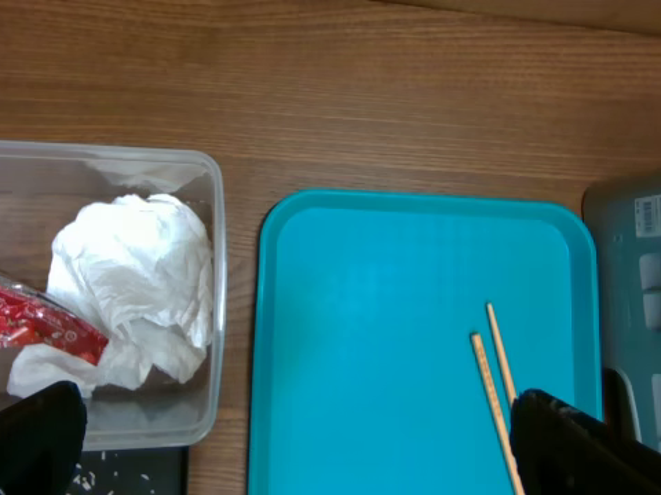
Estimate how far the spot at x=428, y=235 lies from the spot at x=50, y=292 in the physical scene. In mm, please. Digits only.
319

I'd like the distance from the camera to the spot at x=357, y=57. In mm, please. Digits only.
425

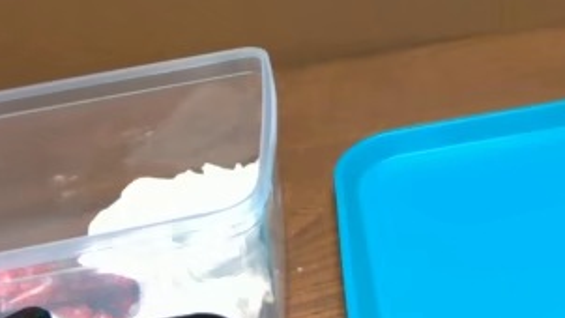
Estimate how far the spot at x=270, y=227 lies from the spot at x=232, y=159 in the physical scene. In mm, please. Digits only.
173

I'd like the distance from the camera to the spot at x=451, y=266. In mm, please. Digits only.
332

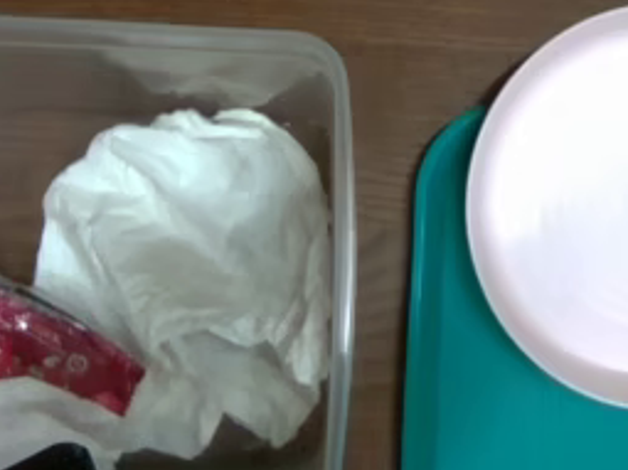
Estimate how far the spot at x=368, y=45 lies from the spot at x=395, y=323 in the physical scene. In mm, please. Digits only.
136

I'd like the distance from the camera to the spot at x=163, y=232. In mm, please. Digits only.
366

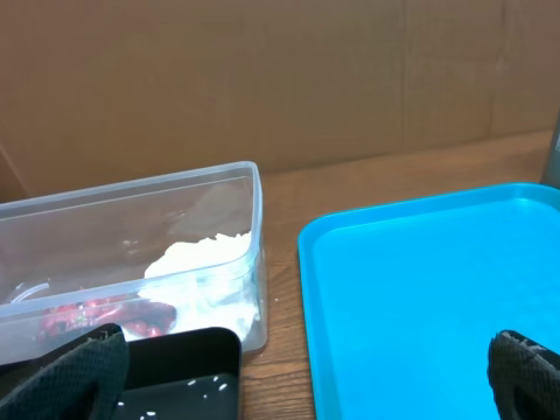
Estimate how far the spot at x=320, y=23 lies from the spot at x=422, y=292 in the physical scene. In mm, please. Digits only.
392

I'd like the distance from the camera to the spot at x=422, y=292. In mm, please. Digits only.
325

